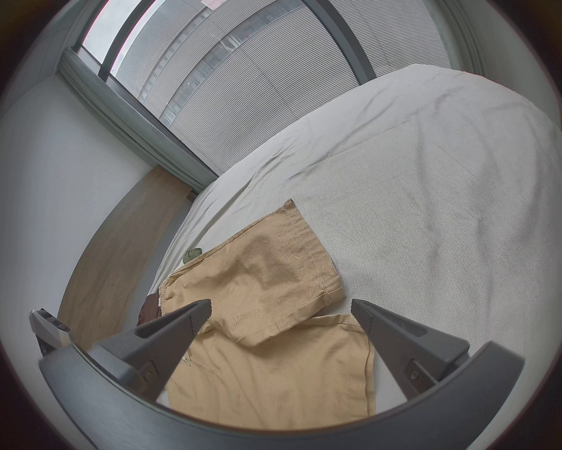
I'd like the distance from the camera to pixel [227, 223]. ~48.0cm
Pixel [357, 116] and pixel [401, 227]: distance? ~43.4cm
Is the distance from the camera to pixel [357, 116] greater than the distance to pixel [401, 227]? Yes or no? Yes
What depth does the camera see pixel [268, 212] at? ~36.6cm
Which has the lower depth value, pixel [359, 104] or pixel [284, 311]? Pixel [284, 311]
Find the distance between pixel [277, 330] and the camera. ~15.2cm
